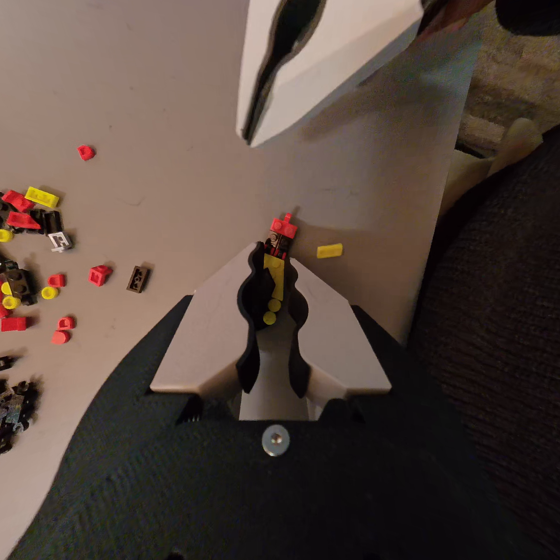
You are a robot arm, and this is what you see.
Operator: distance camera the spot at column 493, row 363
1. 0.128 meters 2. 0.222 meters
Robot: 1
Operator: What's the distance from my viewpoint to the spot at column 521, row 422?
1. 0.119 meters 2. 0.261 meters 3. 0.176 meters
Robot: 1
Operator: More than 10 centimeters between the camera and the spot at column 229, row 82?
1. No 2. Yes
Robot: 2
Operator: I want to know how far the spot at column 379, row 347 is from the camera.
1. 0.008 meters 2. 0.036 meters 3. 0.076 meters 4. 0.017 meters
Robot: 3
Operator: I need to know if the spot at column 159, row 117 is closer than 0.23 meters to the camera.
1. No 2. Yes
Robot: 2
